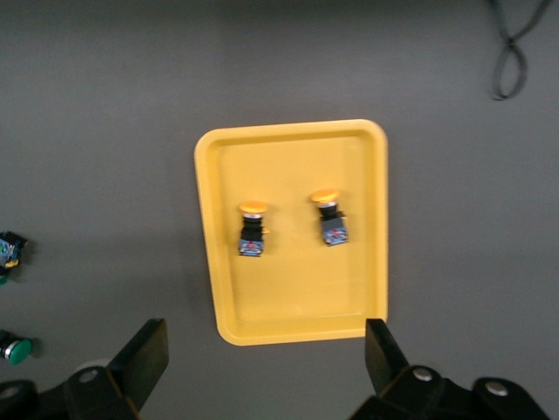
What's the depth to the tray at x=288, y=157?
A. 12.9 centimetres
B. 50.0 centimetres
C. 25.4 centimetres
Answer:
B
Tell me by how much pixel x=472, y=297 is farther from the camera than pixel x=321, y=80.
A. 14.1 centimetres
B. 7.7 centimetres
Answer:
B
what depth is pixel x=85, y=241 at
A. 117.6 centimetres
B. 78.7 centimetres
C. 52.6 centimetres
D. 35.2 centimetres
Answer:
C
Please report the distance between the lens and pixel x=346, y=296.
A. 274.0 centimetres
B. 55.1 centimetres
C. 160.5 centimetres
D. 94.1 centimetres
Answer:
B
Depth of pixel x=66, y=310 from the viewer?
A. 113.8 centimetres
B. 55.1 centimetres
Answer:
B
Report the depth value at pixel x=187, y=44.
A. 46.6 centimetres
B. 25.5 centimetres
Answer:
A
